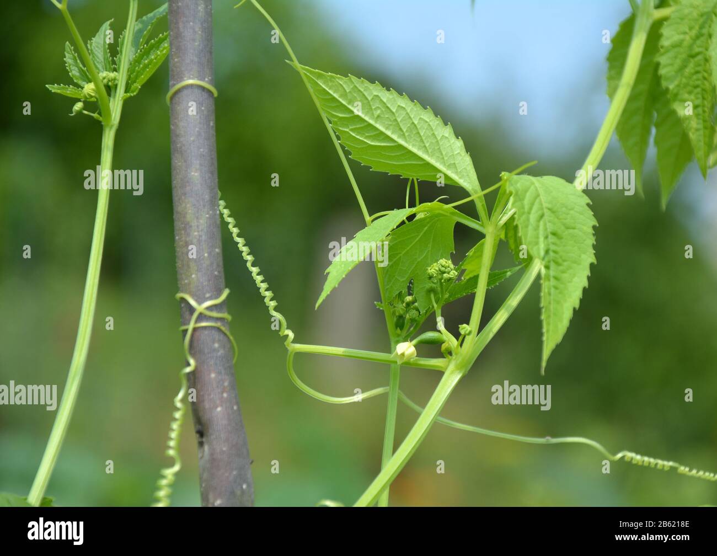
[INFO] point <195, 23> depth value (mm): 312
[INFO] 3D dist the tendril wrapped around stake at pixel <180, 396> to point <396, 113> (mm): 128
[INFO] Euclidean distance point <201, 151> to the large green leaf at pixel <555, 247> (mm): 126
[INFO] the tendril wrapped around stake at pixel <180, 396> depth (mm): 282
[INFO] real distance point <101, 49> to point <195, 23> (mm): 70
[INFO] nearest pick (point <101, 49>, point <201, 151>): point <201, 151>
